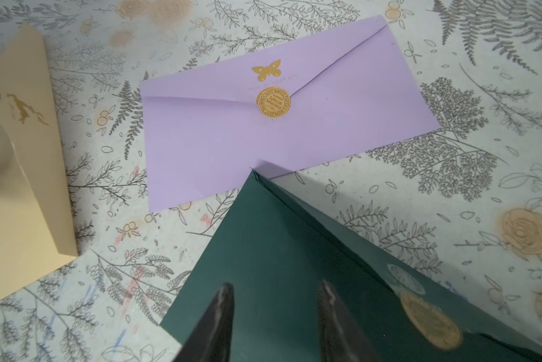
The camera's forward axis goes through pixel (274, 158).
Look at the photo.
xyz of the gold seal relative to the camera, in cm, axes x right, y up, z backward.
6.3, -6.3, -9.8
